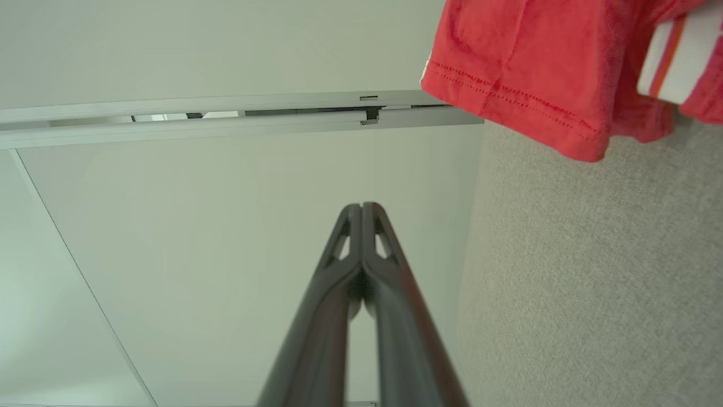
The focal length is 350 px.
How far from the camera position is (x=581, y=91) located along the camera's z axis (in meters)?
0.127

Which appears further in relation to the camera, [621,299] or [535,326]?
[535,326]

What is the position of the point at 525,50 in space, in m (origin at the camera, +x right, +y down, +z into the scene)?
(0.068, -0.063, 0.145)

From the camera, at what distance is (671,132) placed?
13.3 cm

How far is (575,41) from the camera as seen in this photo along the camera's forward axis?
12.6 centimetres

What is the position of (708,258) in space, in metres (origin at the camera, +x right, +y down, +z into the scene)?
(0.124, 0.020, 0.126)

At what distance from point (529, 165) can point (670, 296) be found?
0.361ft

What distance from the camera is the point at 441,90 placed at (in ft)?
0.600

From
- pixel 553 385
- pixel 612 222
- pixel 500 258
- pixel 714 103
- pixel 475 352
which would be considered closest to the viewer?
pixel 714 103

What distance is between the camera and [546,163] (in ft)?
0.699

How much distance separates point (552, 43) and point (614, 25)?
0.024 meters

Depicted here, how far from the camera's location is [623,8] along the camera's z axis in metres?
0.108

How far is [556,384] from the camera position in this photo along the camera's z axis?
22.3 cm

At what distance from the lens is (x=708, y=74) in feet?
0.321

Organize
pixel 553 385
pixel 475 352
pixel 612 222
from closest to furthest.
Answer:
pixel 612 222
pixel 553 385
pixel 475 352

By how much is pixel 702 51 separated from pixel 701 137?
0.126 feet

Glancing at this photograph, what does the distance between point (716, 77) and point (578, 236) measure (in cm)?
11.1

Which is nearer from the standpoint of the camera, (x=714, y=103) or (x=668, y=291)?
(x=714, y=103)

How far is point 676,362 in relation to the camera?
142 millimetres

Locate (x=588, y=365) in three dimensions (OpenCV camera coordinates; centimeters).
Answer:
(12.0, 8.6, 19.3)

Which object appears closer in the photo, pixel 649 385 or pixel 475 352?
pixel 649 385

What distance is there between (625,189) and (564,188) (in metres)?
0.041

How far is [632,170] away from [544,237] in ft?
0.257
